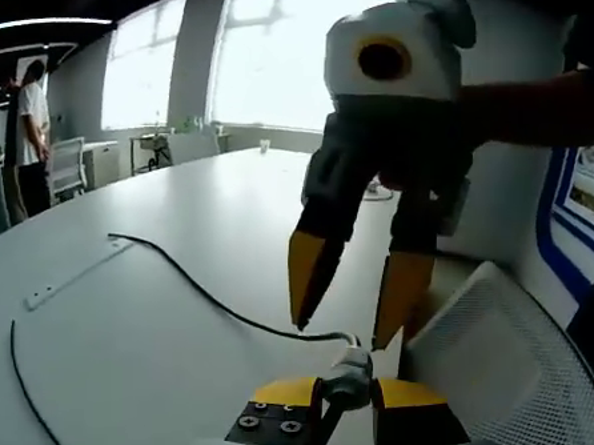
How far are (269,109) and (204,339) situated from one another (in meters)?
2.62

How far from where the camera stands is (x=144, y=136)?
9.468 feet

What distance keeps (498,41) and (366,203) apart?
206.8cm

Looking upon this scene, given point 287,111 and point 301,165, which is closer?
point 301,165

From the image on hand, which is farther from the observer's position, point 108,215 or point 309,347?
point 108,215

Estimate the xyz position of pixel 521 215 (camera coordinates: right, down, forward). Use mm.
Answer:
(1828, -112, 1786)

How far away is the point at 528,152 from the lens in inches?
63.70

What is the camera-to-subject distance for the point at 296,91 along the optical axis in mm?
2471

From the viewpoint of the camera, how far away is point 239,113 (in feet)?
9.06

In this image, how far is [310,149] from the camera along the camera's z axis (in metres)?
2.53

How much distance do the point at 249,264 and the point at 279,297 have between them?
11.5 centimetres

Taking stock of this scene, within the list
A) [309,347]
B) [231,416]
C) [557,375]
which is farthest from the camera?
[309,347]

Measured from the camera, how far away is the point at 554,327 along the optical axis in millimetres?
144

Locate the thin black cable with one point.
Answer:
[223, 309]

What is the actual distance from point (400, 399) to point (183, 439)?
24.4 centimetres

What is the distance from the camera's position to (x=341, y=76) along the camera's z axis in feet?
0.46

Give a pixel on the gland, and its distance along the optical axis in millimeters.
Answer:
(344,381), 106 millimeters

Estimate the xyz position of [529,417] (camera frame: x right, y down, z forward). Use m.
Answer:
(0.172, 0.148, 0.119)

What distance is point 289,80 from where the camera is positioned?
246.1cm
